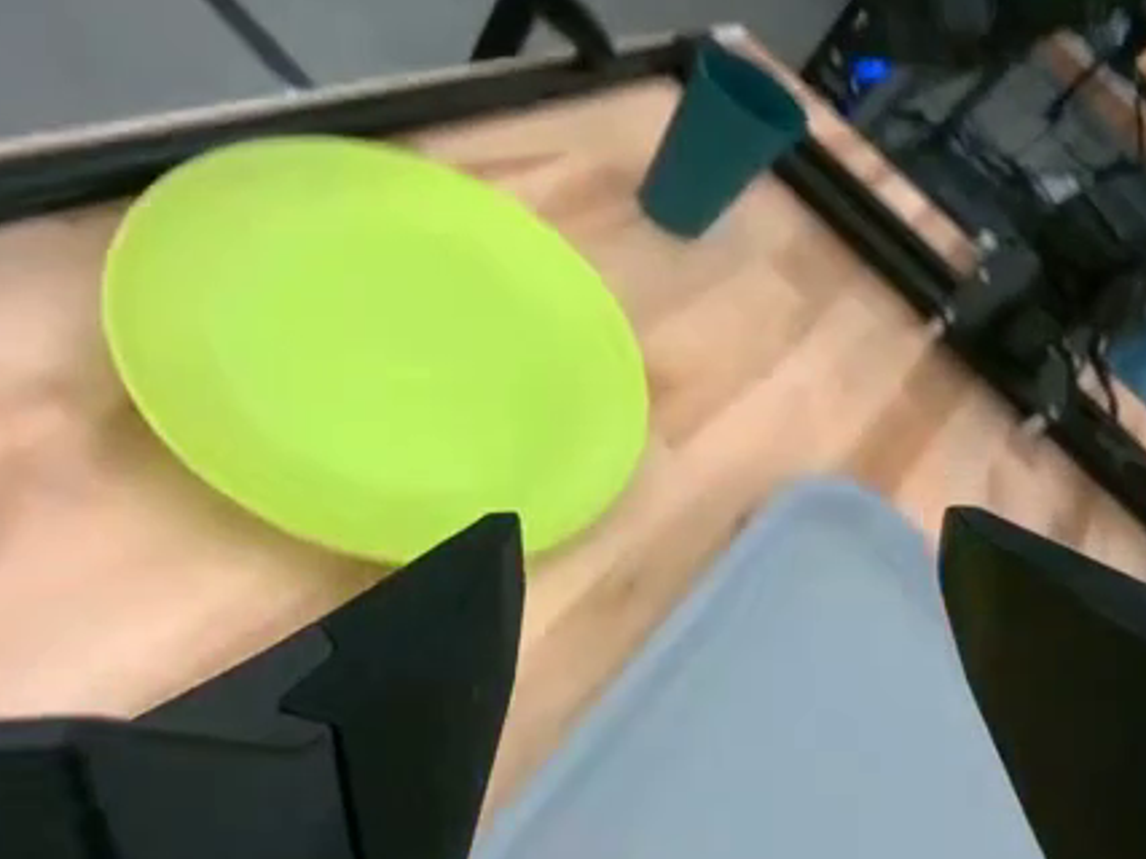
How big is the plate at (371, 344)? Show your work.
True size ≈ 24.3 cm
Edges: (111, 247), (636, 457)
Apparent size = √((636 - 111)² + (457 - 247)²) = 565 px
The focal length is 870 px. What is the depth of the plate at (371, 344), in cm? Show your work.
Depth = focal length · true size / apparent size = 870 · 24.3 / 565 = 37.4 cm
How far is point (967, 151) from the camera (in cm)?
281.5
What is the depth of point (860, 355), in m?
0.621
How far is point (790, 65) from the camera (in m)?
3.190
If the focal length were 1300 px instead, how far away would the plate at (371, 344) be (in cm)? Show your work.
Depth = focal length · true size / apparent size = 1300 · 24.3 / 565 = 55.9 cm
